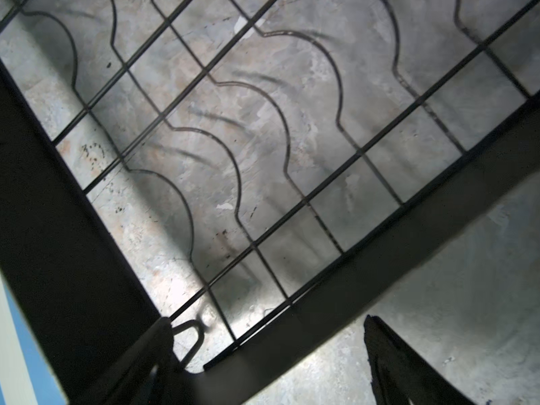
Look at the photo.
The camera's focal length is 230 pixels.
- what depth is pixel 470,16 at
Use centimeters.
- roughly 12.6 cm
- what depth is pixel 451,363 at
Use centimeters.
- roughly 12.9 cm
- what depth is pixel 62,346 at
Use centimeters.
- roughly 9.0 cm
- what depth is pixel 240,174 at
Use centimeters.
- roughly 14.6 cm
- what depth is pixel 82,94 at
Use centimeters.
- roughly 16.6 cm
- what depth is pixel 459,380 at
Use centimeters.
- roughly 12.8 cm
